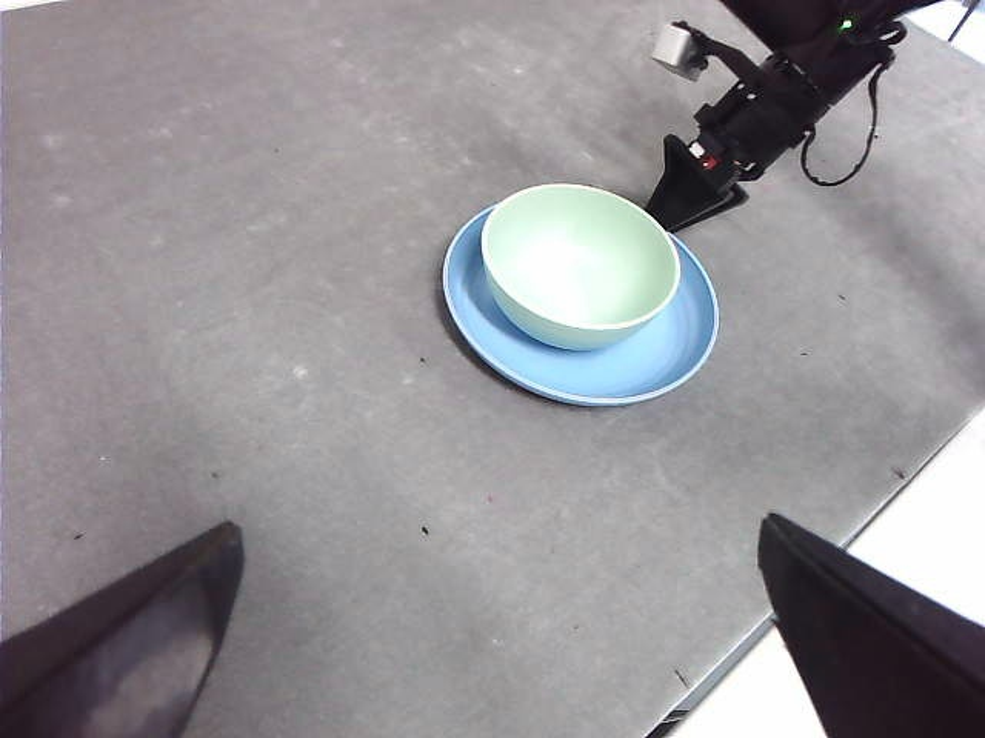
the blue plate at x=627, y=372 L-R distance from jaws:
3 in right
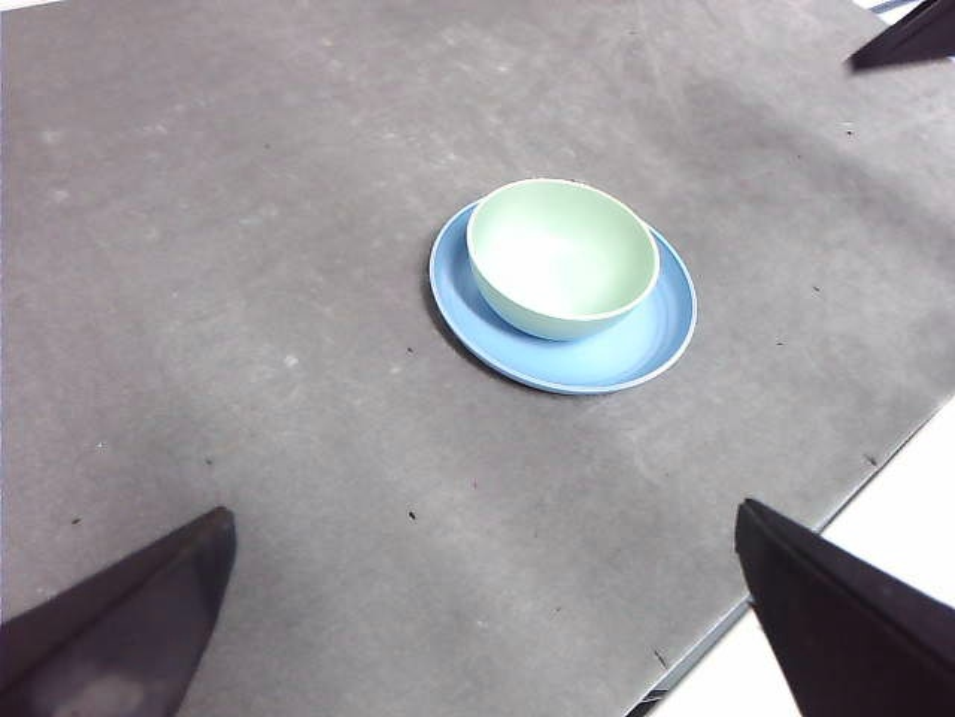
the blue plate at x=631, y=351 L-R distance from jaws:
4 in right
